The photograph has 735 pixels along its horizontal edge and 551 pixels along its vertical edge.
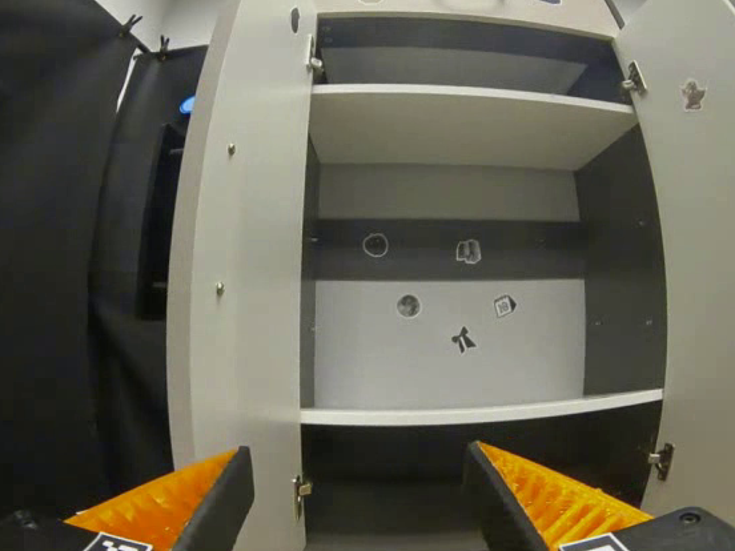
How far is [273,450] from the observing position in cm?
32.8

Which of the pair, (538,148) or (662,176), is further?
(538,148)

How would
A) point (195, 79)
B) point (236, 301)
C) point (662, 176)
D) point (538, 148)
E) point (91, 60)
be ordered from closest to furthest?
1. point (236, 301)
2. point (662, 176)
3. point (538, 148)
4. point (91, 60)
5. point (195, 79)

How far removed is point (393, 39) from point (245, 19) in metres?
0.396

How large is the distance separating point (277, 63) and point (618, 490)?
0.736 meters

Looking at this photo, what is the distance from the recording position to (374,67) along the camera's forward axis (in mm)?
633

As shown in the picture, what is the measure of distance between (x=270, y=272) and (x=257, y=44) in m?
0.210

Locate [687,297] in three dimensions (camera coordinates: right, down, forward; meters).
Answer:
(0.370, 0.032, 0.391)

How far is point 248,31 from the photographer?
0.251 meters

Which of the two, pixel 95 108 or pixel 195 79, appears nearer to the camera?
pixel 95 108

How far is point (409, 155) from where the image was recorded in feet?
2.241

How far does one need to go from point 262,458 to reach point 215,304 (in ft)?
0.531

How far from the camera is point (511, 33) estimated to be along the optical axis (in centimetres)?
52.2

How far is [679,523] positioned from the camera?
2.50 inches

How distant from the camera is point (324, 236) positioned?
0.711 meters

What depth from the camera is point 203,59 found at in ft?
3.208

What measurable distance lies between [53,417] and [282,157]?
764 millimetres

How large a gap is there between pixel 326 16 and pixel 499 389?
0.742m

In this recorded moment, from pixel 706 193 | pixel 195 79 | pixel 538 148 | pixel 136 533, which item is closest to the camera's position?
pixel 136 533

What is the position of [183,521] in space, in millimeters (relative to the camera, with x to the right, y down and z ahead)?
(-51, 77, 91)

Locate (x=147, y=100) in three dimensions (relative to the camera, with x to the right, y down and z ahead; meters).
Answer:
(-0.576, -0.513, 0.915)

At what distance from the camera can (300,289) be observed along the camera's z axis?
47.0 centimetres

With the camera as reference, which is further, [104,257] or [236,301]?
[104,257]
